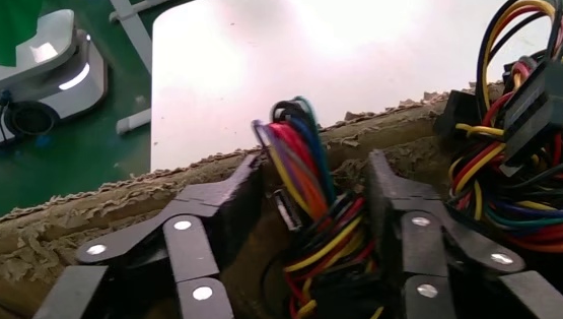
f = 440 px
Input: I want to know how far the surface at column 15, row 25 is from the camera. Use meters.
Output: 1.26
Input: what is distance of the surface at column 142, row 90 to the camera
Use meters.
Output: 1.90
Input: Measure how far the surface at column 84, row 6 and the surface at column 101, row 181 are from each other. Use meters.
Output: 1.60
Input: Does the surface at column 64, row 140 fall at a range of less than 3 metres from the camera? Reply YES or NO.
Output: YES
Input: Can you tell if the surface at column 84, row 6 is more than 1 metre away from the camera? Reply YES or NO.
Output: YES
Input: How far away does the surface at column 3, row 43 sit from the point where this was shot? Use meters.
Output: 1.23
